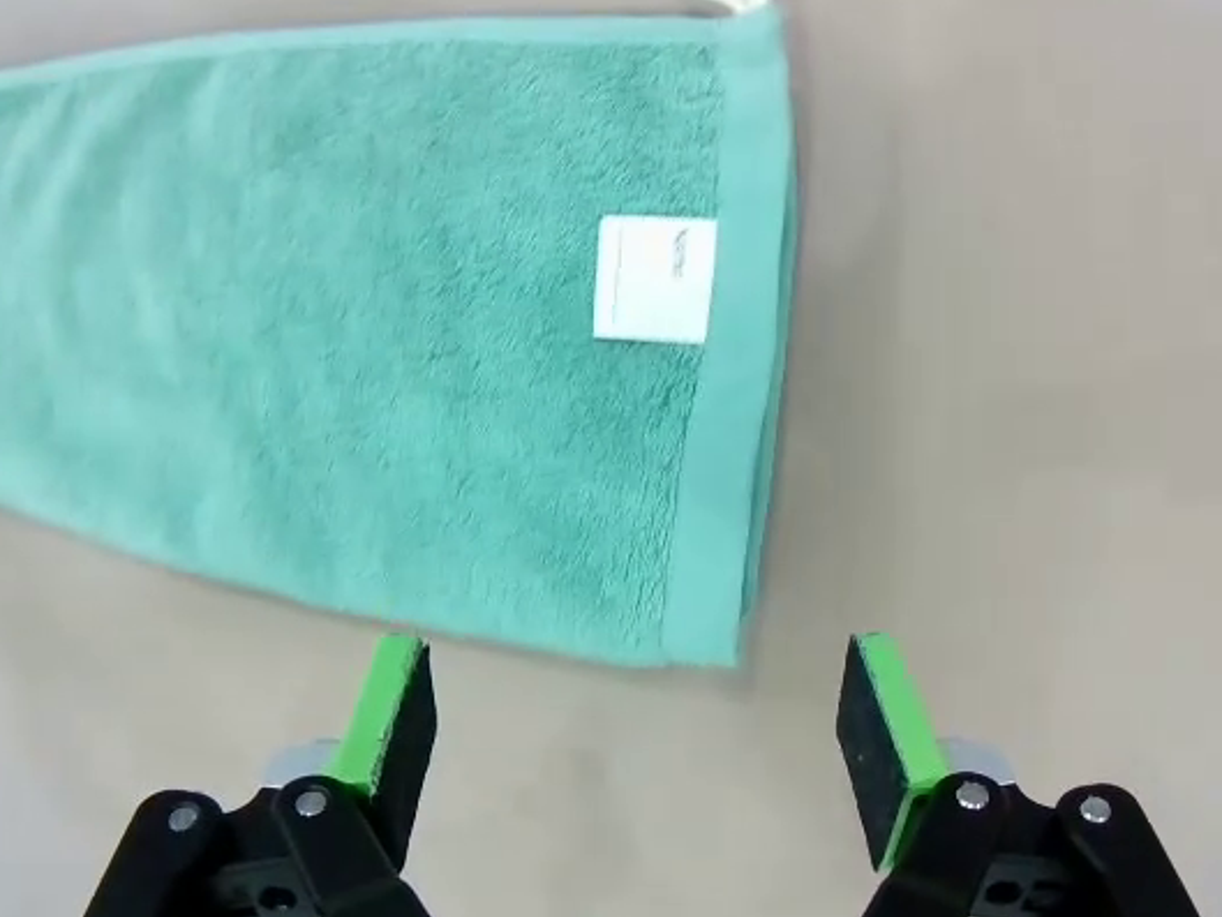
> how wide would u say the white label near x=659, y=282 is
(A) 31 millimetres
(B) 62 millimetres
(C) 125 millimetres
A
